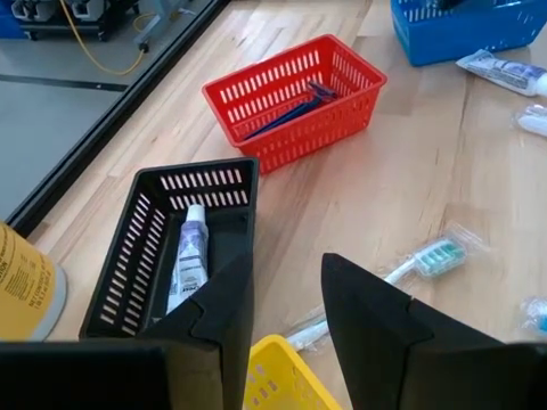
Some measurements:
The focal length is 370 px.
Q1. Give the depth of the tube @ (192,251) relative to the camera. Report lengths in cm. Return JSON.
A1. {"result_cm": 30.1}

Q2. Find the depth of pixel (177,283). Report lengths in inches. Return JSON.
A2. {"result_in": 11.5}

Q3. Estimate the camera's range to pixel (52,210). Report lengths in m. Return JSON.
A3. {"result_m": 0.395}

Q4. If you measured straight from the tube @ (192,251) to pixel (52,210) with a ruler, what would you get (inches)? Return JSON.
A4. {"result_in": 8.0}

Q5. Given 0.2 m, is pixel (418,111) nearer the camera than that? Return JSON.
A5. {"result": false}

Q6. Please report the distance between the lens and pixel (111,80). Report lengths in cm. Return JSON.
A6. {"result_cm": 226.4}

